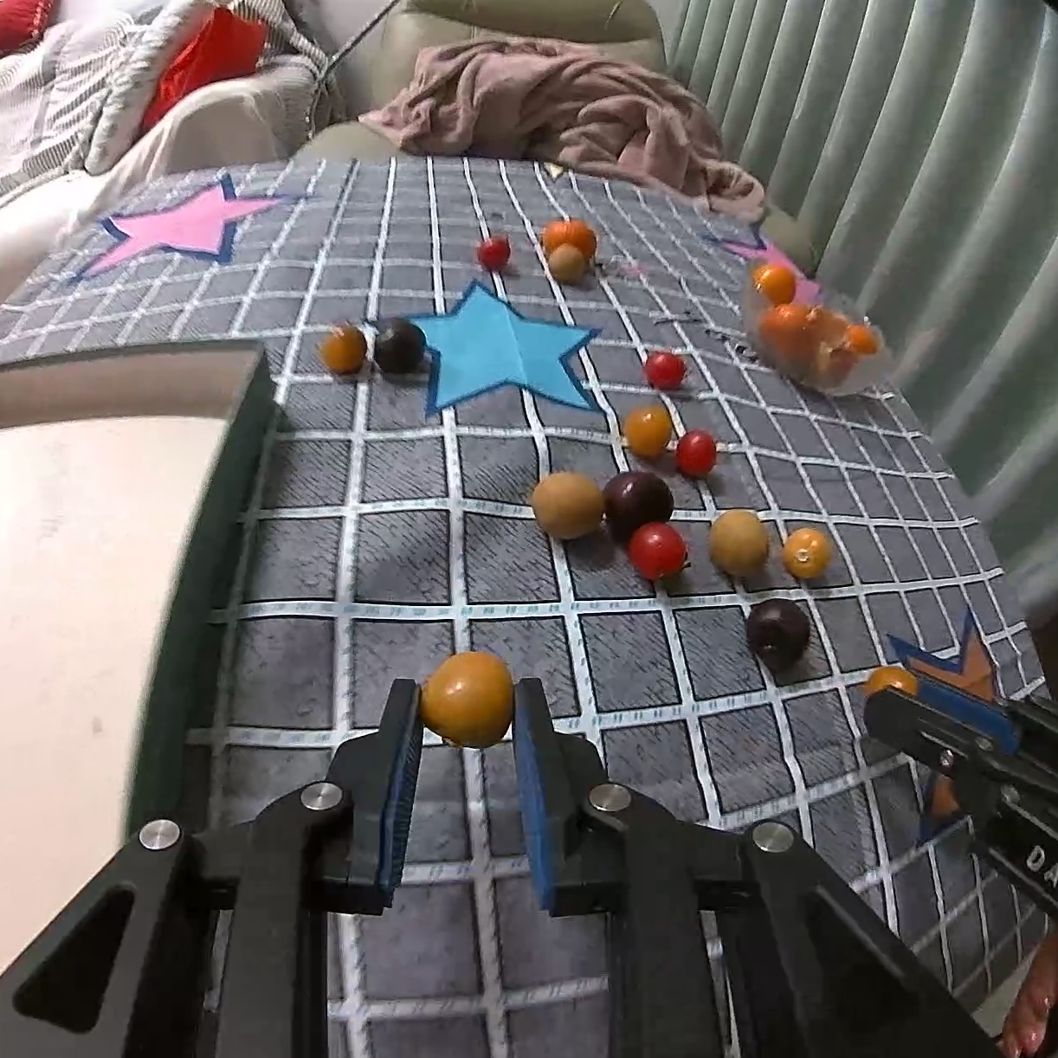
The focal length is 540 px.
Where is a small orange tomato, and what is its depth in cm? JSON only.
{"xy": [467, 699], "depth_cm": 10.9}
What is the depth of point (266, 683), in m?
0.16
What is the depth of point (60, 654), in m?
0.15
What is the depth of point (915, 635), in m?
0.20
